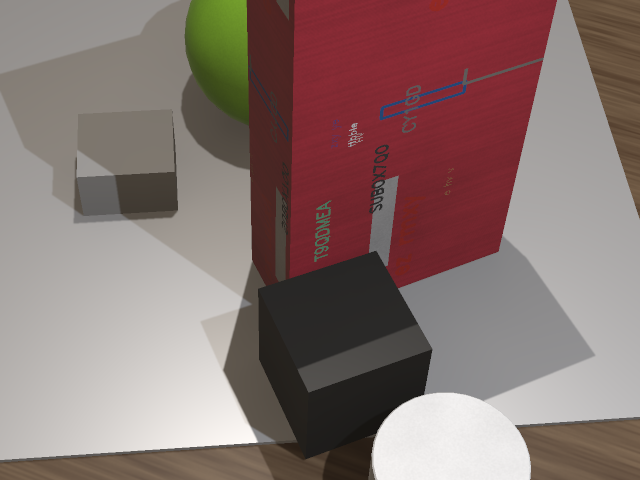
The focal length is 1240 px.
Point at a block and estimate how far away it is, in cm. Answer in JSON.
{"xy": [127, 162], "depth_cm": 46.5}
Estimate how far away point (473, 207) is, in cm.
44.0
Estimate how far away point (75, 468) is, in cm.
41.2
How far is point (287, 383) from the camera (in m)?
0.406
